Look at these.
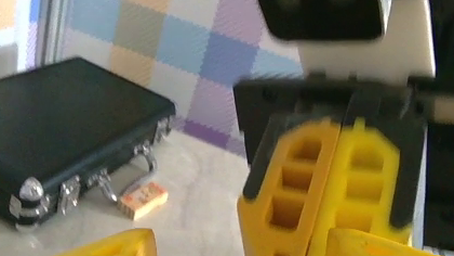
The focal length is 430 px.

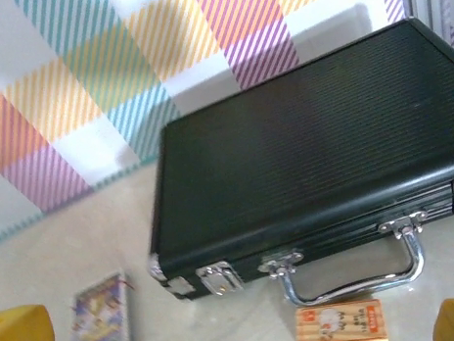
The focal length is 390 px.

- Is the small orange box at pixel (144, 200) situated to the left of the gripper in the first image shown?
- yes
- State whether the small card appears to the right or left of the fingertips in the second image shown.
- right
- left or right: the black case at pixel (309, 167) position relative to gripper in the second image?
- right
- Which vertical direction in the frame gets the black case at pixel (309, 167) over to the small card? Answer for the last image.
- down
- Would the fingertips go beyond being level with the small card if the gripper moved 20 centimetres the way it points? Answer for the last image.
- yes
